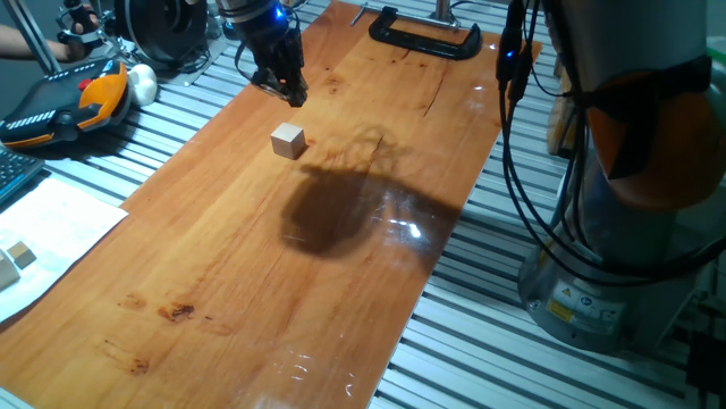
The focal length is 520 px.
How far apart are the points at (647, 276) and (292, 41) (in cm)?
60.3
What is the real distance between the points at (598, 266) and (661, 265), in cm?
7.6
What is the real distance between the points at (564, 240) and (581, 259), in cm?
3.4
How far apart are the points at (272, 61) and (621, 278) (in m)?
0.561
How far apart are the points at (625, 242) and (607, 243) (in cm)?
2.1
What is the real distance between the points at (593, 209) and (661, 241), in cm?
8.7
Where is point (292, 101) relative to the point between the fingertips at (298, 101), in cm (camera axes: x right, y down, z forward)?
-0.8, 0.5, -2.4
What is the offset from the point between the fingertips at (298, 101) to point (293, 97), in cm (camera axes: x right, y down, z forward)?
-0.6, -0.2, -2.7
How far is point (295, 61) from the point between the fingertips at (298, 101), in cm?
7.1
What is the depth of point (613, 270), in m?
0.661
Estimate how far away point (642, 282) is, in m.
0.666
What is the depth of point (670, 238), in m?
0.652
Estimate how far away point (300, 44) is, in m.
0.821
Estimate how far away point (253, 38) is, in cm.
72.6
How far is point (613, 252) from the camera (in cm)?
65.6
